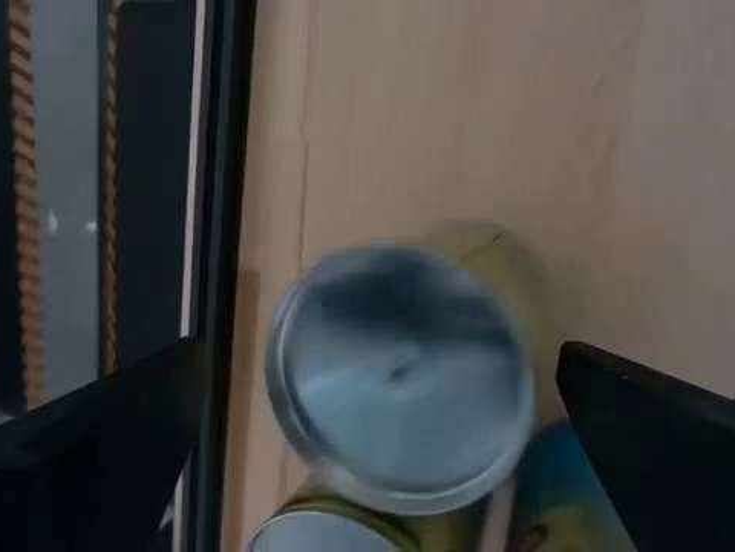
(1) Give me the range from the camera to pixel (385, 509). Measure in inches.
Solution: Roughly 4.6 in.
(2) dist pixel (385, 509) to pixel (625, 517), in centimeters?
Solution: I get 5.2 cm.
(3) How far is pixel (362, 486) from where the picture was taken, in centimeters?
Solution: Its depth is about 11.8 cm.
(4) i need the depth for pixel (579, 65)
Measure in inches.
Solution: Around 6.9 in.
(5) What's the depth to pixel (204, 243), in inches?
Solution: Roughly 10.9 in from the viewpoint.
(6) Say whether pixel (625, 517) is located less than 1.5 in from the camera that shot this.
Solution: nope
